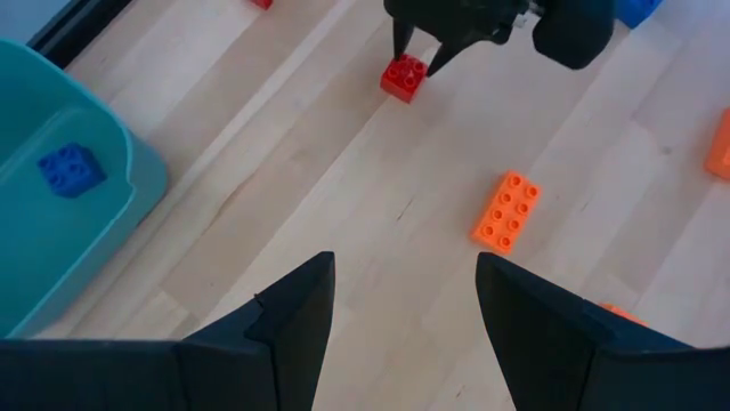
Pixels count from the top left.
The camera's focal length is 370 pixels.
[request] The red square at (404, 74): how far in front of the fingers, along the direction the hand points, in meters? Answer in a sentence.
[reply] The remaining forward travel before the fingers are even with the red square at (404, 74) is 0.24 m.
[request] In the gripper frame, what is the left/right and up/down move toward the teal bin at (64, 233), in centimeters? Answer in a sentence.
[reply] The sideways and vertical offset from the gripper's axis to the teal bin at (64, 233) is 26 cm to the left and 7 cm down.
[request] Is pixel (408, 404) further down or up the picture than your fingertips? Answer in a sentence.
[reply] In the picture, pixel (408, 404) appears further down.
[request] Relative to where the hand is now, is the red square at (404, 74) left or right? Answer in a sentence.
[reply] Compared with the jaws, the red square at (404, 74) is off to the right.
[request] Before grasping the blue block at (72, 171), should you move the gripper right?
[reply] no
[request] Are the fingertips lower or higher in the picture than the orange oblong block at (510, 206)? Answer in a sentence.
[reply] The fingertips are lower in the picture.
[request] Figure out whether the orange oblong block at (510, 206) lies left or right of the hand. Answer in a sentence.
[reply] With respect to the fingers, the orange oblong block at (510, 206) is located on the right.
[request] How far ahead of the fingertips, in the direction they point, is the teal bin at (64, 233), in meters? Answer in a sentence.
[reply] To be level with the teal bin at (64, 233), the gripper must still advance 0.18 m.
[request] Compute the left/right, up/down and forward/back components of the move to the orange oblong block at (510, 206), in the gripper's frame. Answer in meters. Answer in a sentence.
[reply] The TCP reaches the orange oblong block at (510, 206) after a tool-frame translation of 0.11 m to the right, 0.05 m down and 0.19 m forward.
